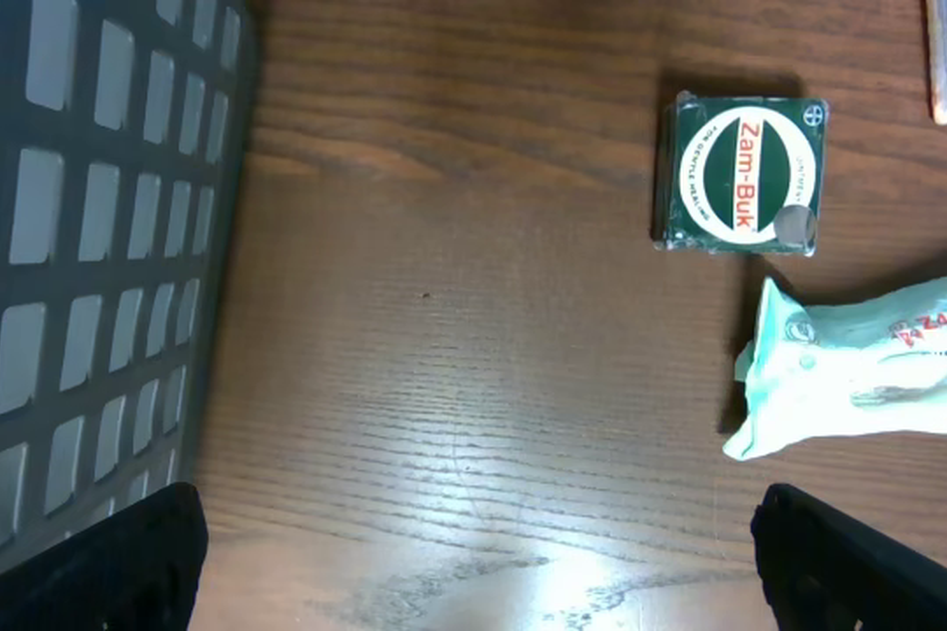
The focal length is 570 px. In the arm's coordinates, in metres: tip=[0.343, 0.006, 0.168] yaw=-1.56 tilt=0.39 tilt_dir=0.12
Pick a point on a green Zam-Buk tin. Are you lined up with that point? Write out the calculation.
Green Zam-Buk tin: pixel (740, 176)
Going straight down, the gripper lands at: (487, 361)
Gap right in the image ≈ 0.103 m
Gap up in the image ≈ 0.083 m
Image right, in the arm's axes = (cos(yaw), sin(yaw)) = (cos(-1.56), sin(-1.56)) = (0.011, -1.000)
Image up, in the arm's axes = (-sin(yaw), cos(yaw)) = (1.000, 0.011)
Move = gap right * image right + gap up * image up = 0.103 * (0.011, -1.000) + 0.083 * (1.000, 0.011) = (0.084, -0.102) m
New position = tip + move = (0.343, 0.006) + (0.084, -0.102) = (0.427, -0.096) m
Length of the move = sqrt(0.084^2 + (-0.102)^2) = 0.132 m
Lined up (within 0.02 m)? 0.132 >= 0.02, so no
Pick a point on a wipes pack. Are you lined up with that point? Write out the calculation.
Wipes pack: pixel (900, 361)
Going straight down, the gripper lands at: (487, 361)
Gap right in the image ≈ 0.165 m
Gap up in the image ≈ 0.009 m
Image right, in the arm's axes = (cos(yaw), sin(yaw)) = (cos(-1.56), sin(-1.56)) = (0.011, -1.000)
Image up, in the arm's axes = (-sin(yaw), cos(yaw)) = (1.000, 0.011)
Move = gap right * image right + gap up * image up = 0.165 * (0.011, -1.000) + 0.009 * (1.000, 0.011) = (0.011, -0.165) m
New position = tip + move = (0.343, 0.006) + (0.011, -0.165) = (0.354, -0.159) m
Length of the move = sqrt(0.011^2 + (-0.165)^2) = 0.165 m
Lined up (within 0.02 m)? 0.165 >= 0.02, so no
